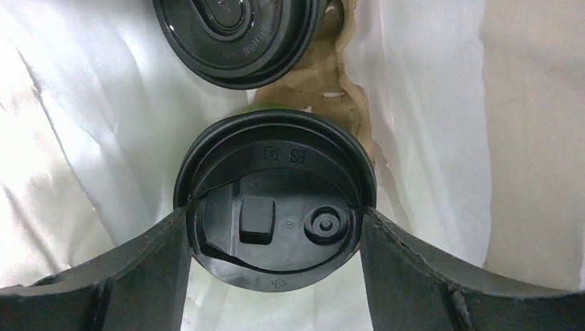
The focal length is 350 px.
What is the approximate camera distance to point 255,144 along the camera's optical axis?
5.21 inches

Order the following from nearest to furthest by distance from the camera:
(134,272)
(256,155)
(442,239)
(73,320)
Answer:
1. (73,320)
2. (134,272)
3. (256,155)
4. (442,239)

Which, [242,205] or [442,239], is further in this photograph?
[442,239]

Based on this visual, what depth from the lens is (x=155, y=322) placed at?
9.6cm

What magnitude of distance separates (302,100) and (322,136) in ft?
0.150

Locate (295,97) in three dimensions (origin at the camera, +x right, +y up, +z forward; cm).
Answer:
(0.2, 3.5, 18.1)

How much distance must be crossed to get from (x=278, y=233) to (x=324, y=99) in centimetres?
7.7

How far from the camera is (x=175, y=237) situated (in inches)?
4.54

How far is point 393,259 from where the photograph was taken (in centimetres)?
10.2

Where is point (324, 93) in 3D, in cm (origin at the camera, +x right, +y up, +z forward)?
(1.6, 3.7, 18.1)

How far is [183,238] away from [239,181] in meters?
0.030

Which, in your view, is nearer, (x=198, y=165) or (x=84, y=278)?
(x=84, y=278)

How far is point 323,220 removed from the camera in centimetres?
14.2

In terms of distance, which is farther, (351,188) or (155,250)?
(351,188)

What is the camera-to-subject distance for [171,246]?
0.364 feet

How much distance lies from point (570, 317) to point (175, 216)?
112 mm

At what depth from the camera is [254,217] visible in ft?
0.463

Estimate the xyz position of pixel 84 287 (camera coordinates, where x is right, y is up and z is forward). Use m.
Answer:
(-0.039, -0.023, 0.063)

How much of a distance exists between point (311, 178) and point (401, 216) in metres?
0.105

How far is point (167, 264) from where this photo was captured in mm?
107

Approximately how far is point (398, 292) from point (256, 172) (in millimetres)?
67

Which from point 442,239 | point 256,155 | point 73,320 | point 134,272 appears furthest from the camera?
point 442,239

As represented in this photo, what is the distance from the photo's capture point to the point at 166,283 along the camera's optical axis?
0.345 feet
